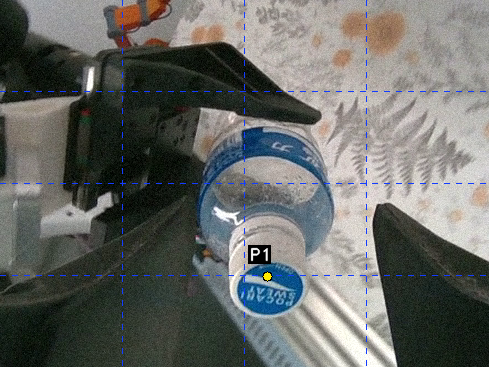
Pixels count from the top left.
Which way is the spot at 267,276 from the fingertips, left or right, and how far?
Left by 0.6 cm.
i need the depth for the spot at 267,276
~15.5 cm.
